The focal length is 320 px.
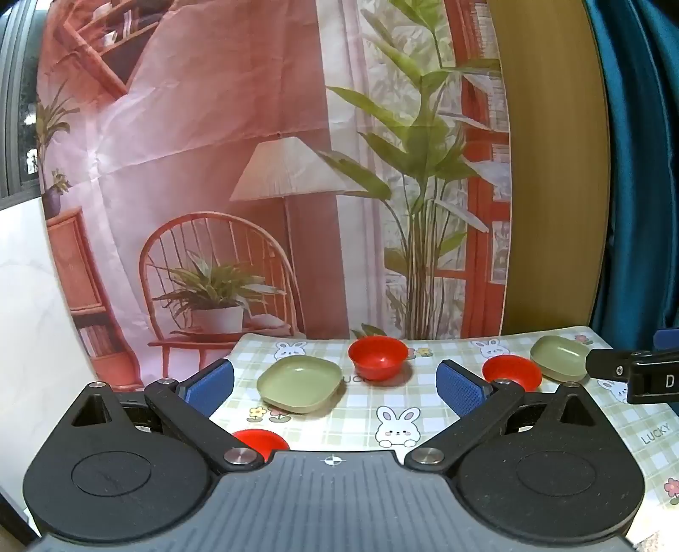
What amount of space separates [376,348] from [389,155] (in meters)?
0.409

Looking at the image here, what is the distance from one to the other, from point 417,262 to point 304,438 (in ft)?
1.481

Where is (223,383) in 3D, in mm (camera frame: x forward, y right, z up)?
(126, -47, -42)

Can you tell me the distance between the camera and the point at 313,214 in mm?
671

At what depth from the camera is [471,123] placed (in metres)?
0.570

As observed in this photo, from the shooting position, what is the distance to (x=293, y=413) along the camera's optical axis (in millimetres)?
532

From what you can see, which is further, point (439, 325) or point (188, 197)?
point (439, 325)

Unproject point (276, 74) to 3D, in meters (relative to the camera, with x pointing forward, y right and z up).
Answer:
(0.543, -0.118, 0.438)

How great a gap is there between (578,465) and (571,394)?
0.036 meters

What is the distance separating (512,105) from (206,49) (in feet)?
2.344

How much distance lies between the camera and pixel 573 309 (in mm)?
709

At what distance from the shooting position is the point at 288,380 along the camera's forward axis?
0.609m

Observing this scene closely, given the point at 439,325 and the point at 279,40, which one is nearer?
the point at 279,40

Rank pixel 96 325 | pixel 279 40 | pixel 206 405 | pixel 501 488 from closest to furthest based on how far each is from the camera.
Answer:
1. pixel 501 488
2. pixel 206 405
3. pixel 279 40
4. pixel 96 325

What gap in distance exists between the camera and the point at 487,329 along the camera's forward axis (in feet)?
2.455

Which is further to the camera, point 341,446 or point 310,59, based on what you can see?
point 310,59

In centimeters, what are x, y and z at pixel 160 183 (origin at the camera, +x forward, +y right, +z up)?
(63.0, -40.2, 23.8)

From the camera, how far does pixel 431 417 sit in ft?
1.632

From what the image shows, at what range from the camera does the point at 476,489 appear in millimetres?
47

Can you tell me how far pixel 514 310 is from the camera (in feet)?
2.602

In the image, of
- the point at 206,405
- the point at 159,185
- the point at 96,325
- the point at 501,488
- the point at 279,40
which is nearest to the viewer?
the point at 501,488

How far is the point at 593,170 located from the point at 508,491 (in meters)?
0.889

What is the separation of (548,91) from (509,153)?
23.4 cm
